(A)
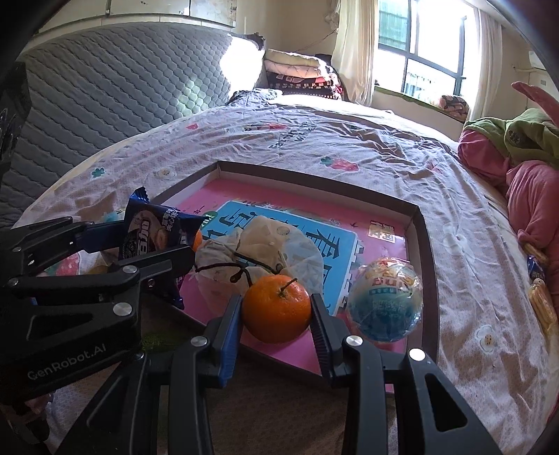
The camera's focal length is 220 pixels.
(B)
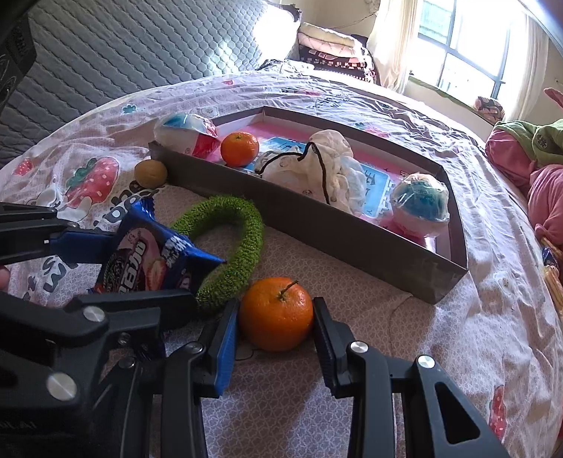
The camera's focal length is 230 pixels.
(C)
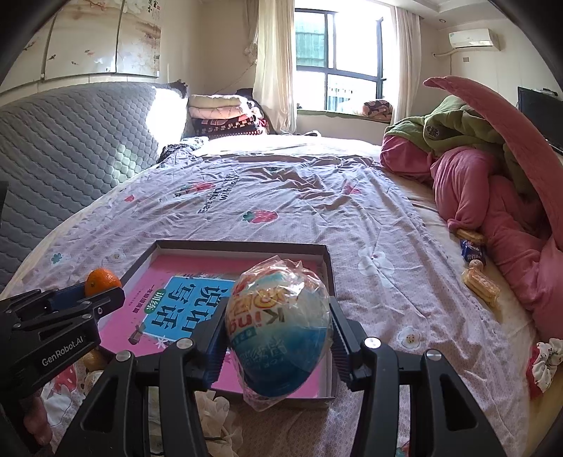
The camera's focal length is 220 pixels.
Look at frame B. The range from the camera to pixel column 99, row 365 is 37 millimetres.
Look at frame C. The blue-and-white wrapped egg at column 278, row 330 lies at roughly 76 millimetres from the camera.
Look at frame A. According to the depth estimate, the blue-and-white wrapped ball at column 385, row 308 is 105 millimetres from the camera.
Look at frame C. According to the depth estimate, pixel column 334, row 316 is 92 millimetres from the camera.
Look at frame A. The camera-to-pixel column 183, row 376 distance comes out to 56 millimetres.
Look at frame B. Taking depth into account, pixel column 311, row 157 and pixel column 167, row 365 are 148 millimetres apart.
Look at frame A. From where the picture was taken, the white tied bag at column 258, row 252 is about 140 millimetres away.
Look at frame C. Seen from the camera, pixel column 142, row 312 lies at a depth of 247 millimetres.
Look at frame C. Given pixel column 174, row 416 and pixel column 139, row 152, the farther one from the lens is pixel column 139, row 152.
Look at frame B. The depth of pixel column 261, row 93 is 495 millimetres.
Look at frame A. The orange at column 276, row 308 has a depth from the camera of 99 millimetres.
